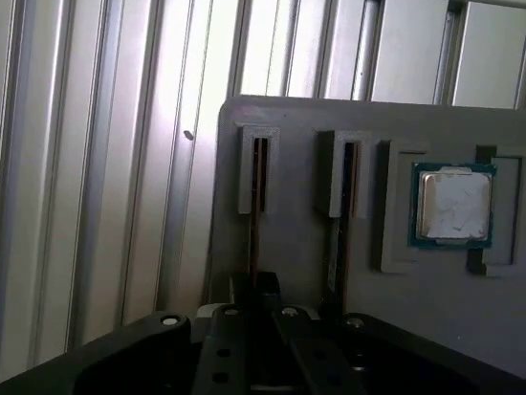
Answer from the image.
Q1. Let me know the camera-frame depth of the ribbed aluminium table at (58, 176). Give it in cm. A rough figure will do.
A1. 17

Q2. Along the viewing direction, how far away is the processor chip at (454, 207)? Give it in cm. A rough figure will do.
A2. 16

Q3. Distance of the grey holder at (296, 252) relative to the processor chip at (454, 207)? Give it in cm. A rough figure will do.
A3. 7

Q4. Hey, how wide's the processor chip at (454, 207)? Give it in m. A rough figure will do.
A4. 0.03

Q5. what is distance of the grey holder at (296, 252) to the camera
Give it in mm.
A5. 171

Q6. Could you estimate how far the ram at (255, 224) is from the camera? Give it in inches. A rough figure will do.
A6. 7

